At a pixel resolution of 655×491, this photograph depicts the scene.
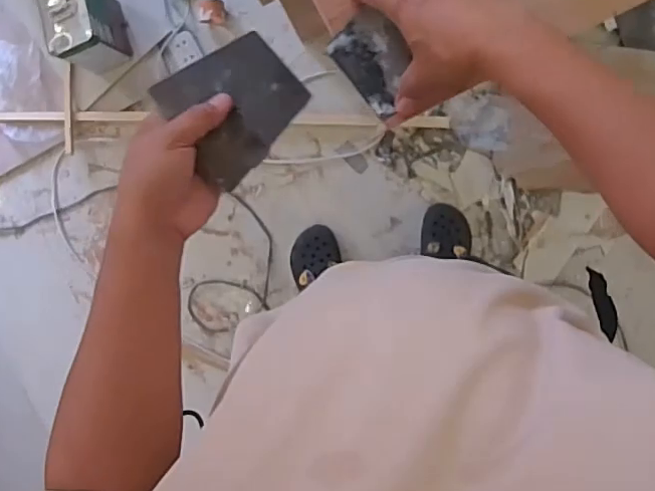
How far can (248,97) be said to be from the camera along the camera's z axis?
467mm

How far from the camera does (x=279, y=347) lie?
361 mm

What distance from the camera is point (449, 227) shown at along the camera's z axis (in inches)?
50.42

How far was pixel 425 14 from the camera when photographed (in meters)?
0.41

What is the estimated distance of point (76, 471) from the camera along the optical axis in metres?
0.37

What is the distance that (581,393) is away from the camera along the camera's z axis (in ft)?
0.93

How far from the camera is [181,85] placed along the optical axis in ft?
1.54

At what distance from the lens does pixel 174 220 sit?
450mm

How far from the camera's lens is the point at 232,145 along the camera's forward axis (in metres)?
0.47
